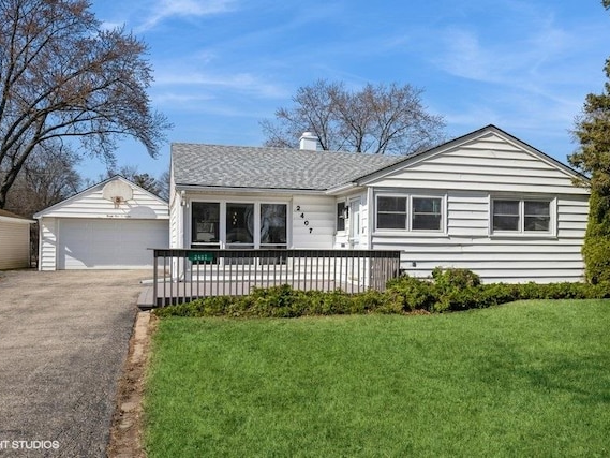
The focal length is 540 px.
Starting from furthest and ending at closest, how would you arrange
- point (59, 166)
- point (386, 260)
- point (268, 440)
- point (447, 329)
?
point (59, 166), point (386, 260), point (447, 329), point (268, 440)

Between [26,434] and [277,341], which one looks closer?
[26,434]

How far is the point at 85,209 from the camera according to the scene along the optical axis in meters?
22.0

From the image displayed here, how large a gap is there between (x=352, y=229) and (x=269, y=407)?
29.0 feet

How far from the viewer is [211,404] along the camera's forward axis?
4.72 metres

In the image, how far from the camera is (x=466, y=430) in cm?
414

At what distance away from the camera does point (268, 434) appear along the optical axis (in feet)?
13.3

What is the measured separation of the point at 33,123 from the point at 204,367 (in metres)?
26.0

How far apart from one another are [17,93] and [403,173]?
2152 centimetres

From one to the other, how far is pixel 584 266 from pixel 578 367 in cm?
837

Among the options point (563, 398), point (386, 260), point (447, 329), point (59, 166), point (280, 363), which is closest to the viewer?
point (563, 398)

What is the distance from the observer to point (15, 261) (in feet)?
80.2

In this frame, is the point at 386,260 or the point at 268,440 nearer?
the point at 268,440

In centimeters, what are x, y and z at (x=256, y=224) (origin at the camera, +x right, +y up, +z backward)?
(-123, 11, -1379)

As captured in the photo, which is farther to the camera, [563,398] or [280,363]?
[280,363]

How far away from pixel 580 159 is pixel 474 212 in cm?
308

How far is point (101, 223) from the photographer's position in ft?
73.8

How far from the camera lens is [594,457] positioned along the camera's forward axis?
3.72 m

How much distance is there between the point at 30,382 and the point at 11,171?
25.7 meters

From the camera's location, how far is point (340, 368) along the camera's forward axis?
5817mm

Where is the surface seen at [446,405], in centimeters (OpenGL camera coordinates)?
(123, -153, -467)

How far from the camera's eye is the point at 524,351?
6663 millimetres

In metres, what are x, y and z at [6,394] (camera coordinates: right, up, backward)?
(-2.83, -1.57, -5.15)
